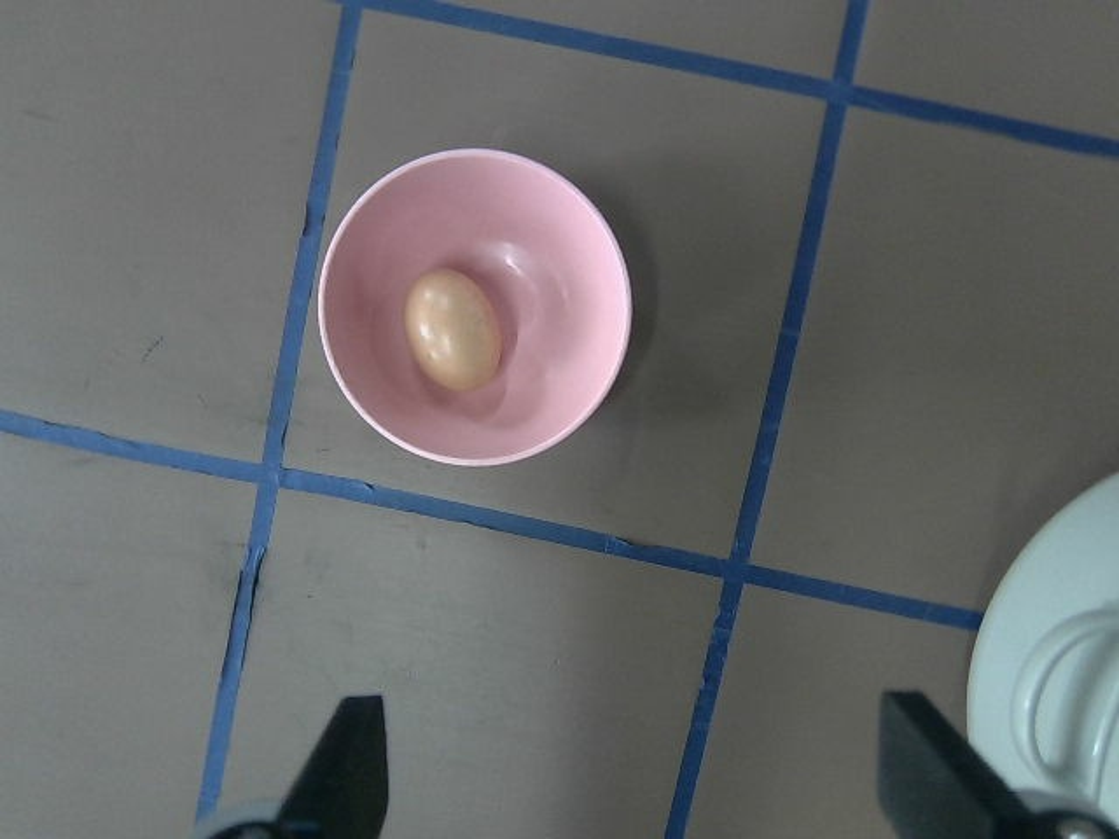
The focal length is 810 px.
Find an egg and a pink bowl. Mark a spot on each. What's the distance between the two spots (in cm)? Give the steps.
Egg: at (451, 327), depth ≈ 36.7 cm
Pink bowl: at (495, 217), depth ≈ 38.1 cm
Gap in the image plane ≈ 5.7 cm
Depth gap = 38.1 - 36.7 = 1.4 cm
Straight-line distance = √(gap in the image plane² + depth gap²) = √(5.7² + 1.4²) = 5.9 cm
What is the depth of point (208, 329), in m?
0.405
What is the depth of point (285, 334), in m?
0.404
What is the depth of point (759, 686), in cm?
41.0
